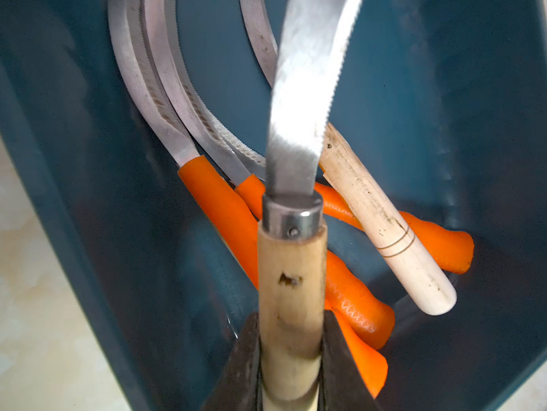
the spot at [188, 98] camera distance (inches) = 5
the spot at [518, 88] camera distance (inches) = 6
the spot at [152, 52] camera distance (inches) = 5
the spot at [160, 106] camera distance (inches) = 5
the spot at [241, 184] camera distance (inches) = 5
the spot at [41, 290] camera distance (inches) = 5
